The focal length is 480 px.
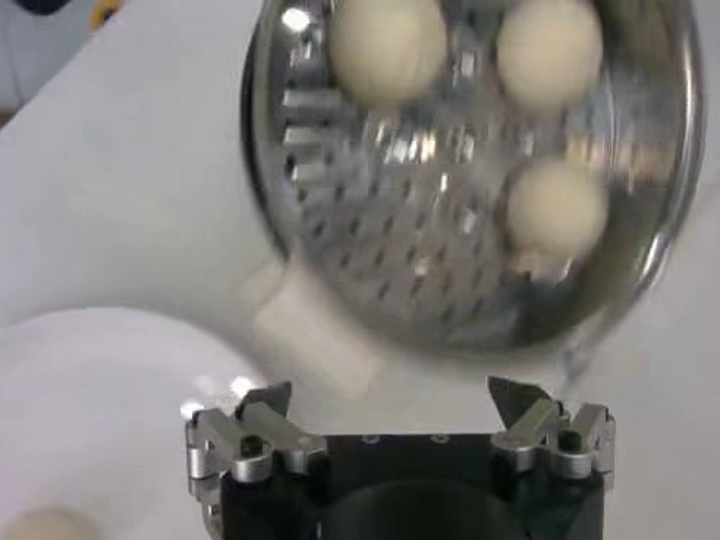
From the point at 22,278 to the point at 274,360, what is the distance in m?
0.22

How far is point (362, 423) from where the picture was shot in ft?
1.65

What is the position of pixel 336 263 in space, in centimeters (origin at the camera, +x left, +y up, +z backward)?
(1.6, 0.4, -32.6)

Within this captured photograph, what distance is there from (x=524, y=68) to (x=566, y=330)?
0.584ft

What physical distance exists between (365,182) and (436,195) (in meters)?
0.05

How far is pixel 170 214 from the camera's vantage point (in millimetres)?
431

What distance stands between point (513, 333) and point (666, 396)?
39.1cm

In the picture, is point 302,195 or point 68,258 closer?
point 302,195

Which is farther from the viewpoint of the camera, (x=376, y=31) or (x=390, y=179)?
(x=390, y=179)

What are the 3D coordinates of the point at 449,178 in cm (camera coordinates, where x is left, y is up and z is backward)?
(-6.3, 6.4, -34.1)

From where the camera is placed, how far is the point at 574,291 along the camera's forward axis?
33.7cm

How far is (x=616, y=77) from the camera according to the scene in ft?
1.18

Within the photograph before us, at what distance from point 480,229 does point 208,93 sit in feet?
0.87

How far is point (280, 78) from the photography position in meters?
0.30

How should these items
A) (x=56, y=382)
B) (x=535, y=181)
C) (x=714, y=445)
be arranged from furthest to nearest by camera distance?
(x=714, y=445)
(x=56, y=382)
(x=535, y=181)

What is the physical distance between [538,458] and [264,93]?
24.0 cm

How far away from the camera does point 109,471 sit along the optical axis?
430 mm

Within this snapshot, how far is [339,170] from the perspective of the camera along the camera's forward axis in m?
0.32

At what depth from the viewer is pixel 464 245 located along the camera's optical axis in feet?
1.15

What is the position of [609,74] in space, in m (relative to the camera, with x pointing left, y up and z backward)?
(-0.190, 0.149, -0.363)

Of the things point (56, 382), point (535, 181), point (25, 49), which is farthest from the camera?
point (25, 49)

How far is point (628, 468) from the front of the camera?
0.58 m

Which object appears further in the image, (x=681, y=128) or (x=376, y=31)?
(x=681, y=128)
